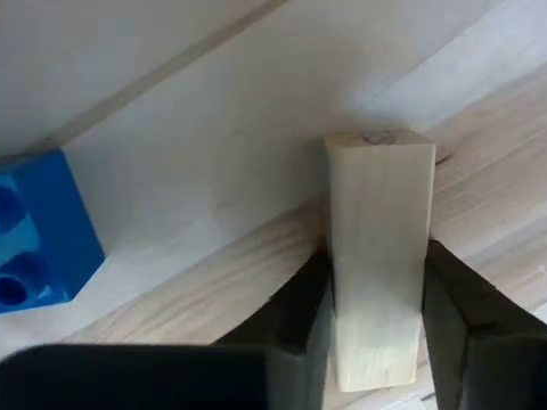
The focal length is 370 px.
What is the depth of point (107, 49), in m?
0.083
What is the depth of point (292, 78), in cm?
9.1
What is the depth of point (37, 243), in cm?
8.1
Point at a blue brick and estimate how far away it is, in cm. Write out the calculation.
Pixel: (15, 232)
Opposite edges: (9, 157), (31, 308)
Size in the image = √((31 - 9)² + (308 - 157)²) = 153 px
Real size ≈ 3.5 cm
Distance = focal length · real size / size in the image = 370 · 3.5 / 153 = 8.5 cm
